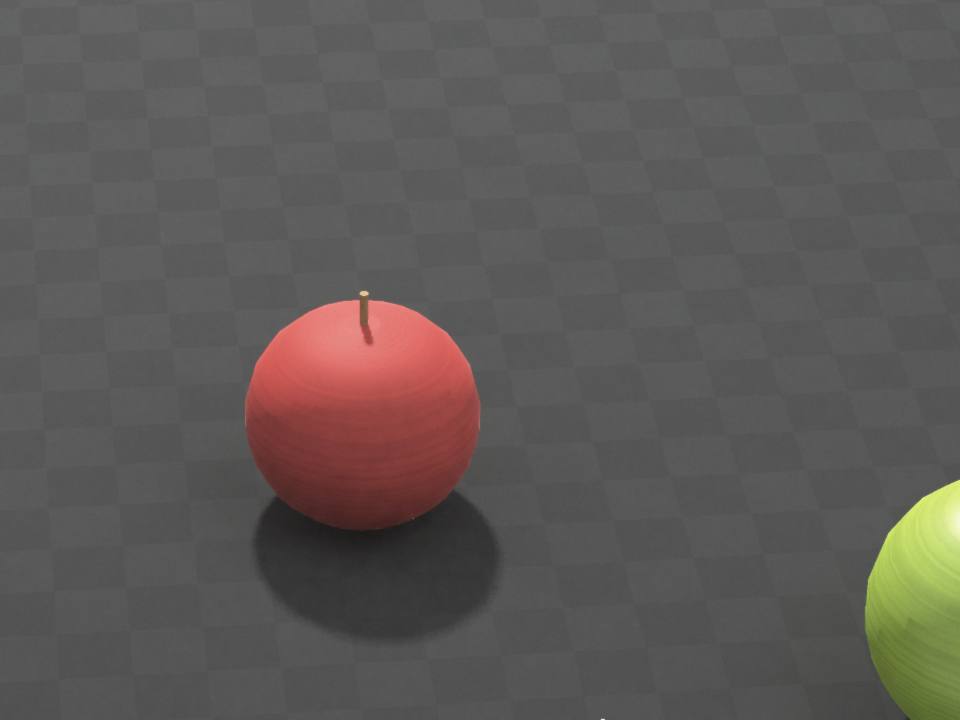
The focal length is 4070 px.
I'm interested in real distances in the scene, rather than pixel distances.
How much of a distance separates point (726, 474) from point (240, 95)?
0.269m

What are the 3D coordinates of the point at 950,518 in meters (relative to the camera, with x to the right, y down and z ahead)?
(0.124, 0.042, 1.072)

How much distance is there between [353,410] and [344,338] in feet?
0.076

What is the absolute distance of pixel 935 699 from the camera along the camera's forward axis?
1.068 metres

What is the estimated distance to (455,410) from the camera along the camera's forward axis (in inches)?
45.35

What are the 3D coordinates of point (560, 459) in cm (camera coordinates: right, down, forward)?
(2.4, 3.0, 121.1)

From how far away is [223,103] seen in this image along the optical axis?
4.540 feet

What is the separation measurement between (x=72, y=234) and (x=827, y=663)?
0.316 meters

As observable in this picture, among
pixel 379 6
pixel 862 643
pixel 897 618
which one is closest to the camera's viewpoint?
pixel 897 618

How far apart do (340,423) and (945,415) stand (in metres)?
0.205

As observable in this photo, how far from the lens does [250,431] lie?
1.162 metres

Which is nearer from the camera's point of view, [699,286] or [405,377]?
[405,377]

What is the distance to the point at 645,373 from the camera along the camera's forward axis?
49.25 inches

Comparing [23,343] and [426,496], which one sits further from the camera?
[23,343]

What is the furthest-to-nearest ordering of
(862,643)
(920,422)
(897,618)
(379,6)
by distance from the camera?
(379,6) > (920,422) > (862,643) > (897,618)

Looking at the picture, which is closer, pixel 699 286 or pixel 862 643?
pixel 862 643

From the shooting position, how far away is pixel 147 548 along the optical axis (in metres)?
1.168

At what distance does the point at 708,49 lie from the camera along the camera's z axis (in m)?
1.424

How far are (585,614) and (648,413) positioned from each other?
0.342 feet

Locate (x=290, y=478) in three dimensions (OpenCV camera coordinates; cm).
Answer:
(-5.4, 3.4, 115.2)

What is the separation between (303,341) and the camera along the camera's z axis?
45.41 inches

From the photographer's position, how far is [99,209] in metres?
1.324
